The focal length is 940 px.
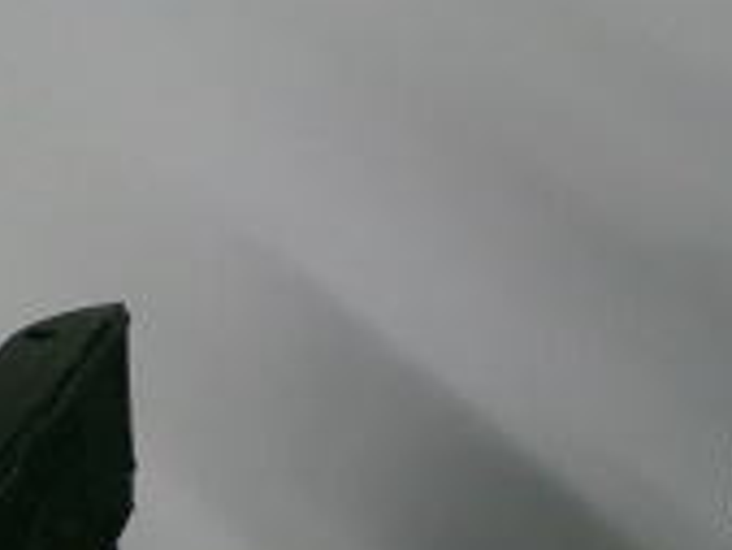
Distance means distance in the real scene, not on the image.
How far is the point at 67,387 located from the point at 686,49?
111 mm

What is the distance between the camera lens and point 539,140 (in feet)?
0.488

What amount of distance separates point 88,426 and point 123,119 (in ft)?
0.309

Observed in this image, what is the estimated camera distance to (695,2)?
0.151 metres

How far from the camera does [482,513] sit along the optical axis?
0.133m

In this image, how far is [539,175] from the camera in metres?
0.147

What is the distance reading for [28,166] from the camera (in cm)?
16.8

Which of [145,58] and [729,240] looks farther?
[145,58]

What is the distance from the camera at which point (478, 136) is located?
0.495ft

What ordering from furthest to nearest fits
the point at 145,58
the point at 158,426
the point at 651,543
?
the point at 145,58, the point at 158,426, the point at 651,543

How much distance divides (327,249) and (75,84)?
60mm

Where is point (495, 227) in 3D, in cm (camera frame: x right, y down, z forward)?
(2.0, -0.7, 14.6)

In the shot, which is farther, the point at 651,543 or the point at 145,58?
the point at 145,58

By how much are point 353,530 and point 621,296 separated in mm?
52

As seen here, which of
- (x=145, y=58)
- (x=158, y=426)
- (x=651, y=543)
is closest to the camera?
(x=651, y=543)

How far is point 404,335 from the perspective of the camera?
0.143 m

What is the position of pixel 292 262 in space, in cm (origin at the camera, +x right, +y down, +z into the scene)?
(-1.2, -0.2, 15.1)

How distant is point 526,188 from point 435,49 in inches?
1.16

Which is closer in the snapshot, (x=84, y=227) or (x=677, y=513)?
(x=677, y=513)

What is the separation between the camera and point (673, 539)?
12.7 cm

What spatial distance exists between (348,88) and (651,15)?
5.0 cm

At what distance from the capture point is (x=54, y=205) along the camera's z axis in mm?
164

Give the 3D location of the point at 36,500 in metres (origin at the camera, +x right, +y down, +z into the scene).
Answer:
(-0.025, 0.017, 0.072)
